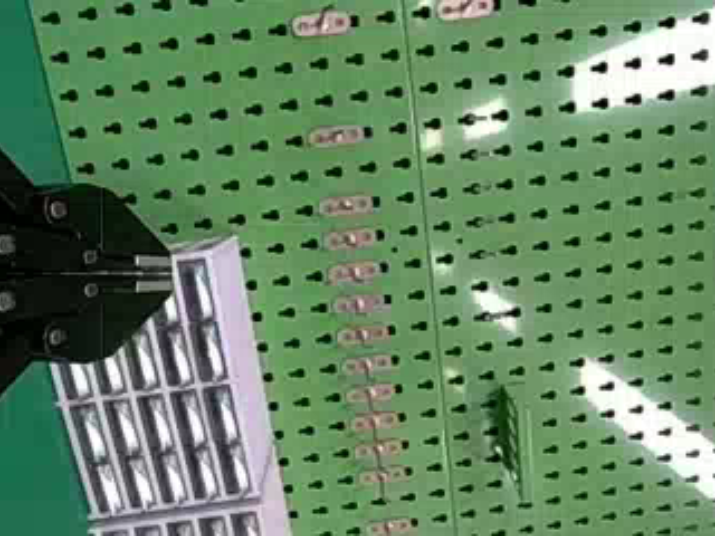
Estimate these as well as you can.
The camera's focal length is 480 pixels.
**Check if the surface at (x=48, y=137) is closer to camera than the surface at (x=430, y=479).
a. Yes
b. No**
a.

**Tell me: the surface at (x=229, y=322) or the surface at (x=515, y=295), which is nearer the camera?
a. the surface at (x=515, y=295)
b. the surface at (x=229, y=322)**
b.

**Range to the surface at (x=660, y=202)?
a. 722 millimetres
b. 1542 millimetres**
a.

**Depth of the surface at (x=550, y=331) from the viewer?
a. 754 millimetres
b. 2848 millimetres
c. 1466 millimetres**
a.

